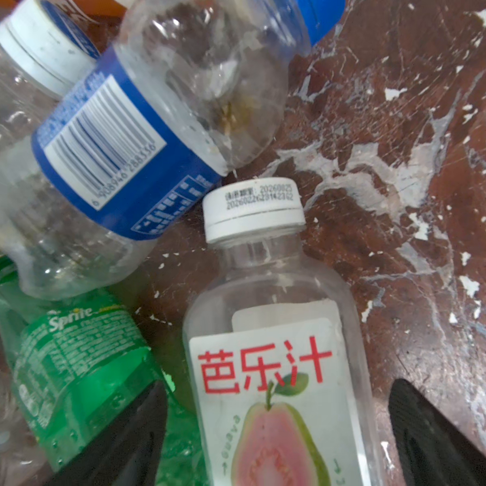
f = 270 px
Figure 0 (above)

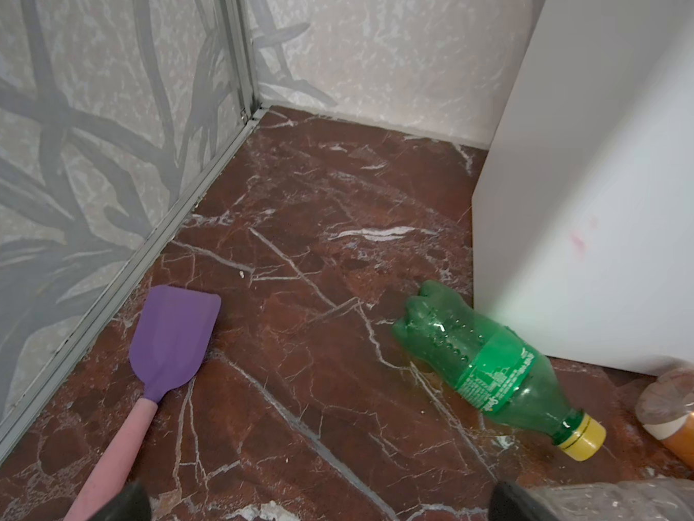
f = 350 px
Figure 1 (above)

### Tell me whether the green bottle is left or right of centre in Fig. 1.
right

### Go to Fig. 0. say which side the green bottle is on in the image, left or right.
left

